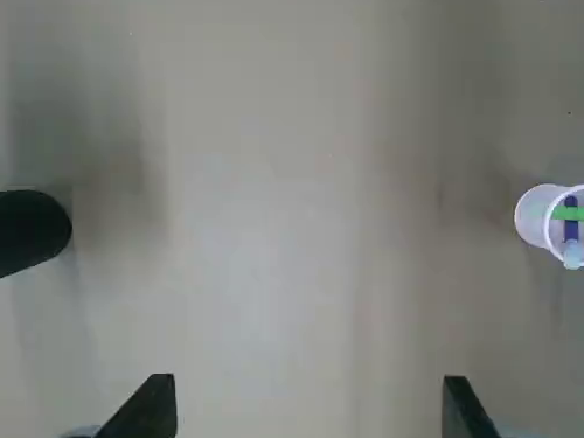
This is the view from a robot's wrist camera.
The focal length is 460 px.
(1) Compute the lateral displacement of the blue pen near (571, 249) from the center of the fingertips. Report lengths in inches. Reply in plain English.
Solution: The lateral offset of the blue pen near (571, 249) from the gripper fingertips is 10.5 inches right.
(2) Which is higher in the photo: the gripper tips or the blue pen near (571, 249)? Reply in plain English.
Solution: The blue pen near (571, 249) is higher in the photo.
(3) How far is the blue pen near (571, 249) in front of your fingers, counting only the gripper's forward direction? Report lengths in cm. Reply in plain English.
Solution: For the fingertips to be even with the blue pen near (571, 249), the arm must advance 35.5 centimetres.
